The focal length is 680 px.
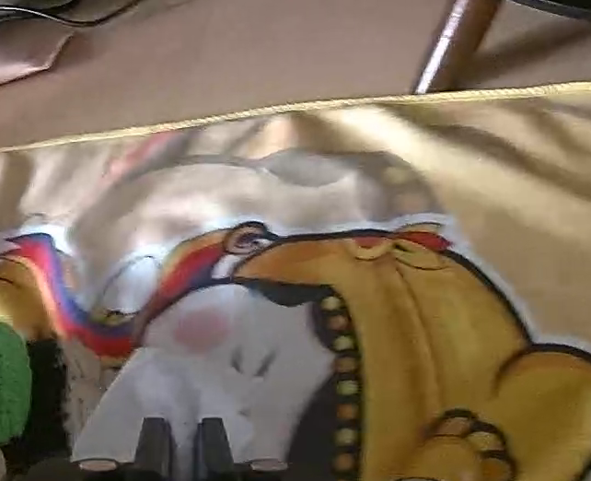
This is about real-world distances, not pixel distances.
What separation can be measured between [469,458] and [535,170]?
4.61 inches

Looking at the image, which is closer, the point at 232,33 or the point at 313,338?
the point at 313,338

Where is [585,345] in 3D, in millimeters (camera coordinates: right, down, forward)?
(95, 32, 206)

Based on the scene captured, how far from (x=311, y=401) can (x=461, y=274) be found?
6.9 centimetres

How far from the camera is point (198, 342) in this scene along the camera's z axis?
0.242 m

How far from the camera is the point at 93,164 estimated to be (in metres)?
0.326

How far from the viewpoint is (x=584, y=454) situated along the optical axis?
18.5 cm

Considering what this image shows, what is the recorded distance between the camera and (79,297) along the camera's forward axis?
10.57 inches

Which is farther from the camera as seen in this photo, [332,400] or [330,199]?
[330,199]

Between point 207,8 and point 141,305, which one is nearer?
point 141,305

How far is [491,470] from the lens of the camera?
189mm

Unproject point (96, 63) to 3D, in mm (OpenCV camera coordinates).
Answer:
(-117, -108, 390)

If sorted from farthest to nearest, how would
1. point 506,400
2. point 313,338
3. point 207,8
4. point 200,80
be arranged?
point 207,8 > point 200,80 > point 313,338 > point 506,400

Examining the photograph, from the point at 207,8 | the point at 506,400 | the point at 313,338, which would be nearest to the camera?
the point at 506,400

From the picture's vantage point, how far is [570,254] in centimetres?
22.9

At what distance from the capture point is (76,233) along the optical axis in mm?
291

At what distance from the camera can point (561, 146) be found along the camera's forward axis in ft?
0.853

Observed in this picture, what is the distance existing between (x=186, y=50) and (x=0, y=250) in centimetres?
15.5

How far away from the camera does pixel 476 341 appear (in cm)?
21.9

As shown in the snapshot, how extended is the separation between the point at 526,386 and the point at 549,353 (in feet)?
0.046

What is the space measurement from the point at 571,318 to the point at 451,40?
0.136m

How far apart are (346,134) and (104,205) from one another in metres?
0.112

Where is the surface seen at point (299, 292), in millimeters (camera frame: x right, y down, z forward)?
(2, 19, 247)
